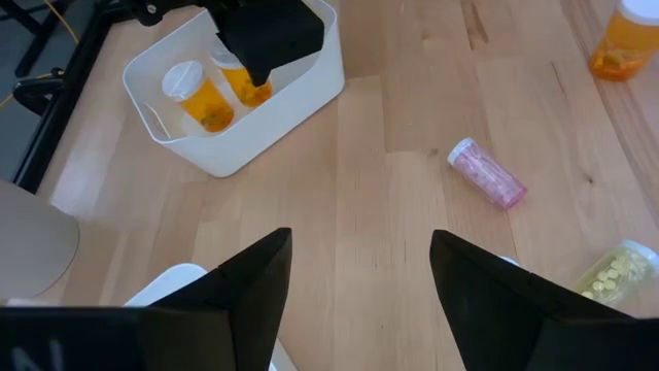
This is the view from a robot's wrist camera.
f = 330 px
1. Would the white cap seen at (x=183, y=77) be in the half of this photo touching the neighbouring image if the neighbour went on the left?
yes
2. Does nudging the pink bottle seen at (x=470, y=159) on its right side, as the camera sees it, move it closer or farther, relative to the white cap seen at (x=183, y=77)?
closer
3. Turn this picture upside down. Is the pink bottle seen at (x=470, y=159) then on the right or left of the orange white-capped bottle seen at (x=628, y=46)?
right
